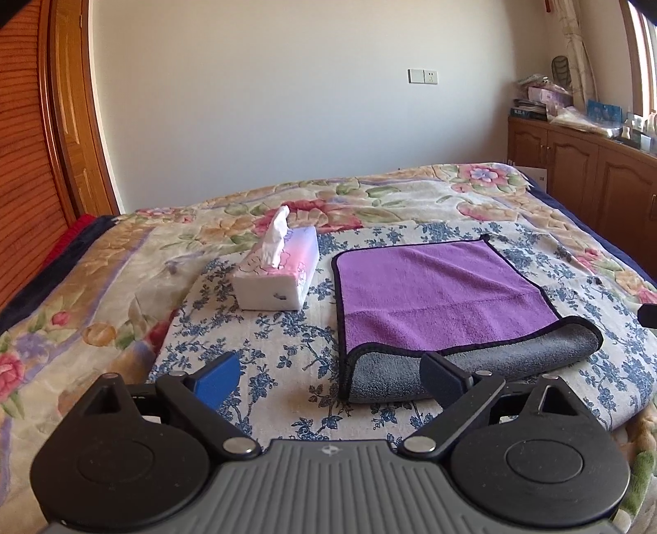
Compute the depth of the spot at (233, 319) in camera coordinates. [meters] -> about 0.385 meters
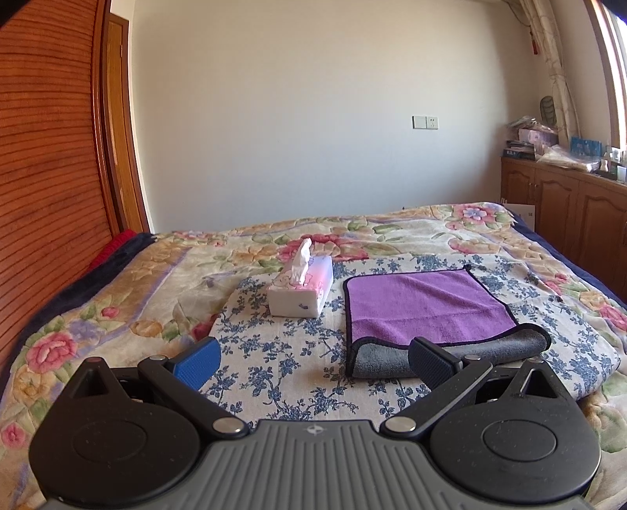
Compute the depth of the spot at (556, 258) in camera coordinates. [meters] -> about 0.643 meters
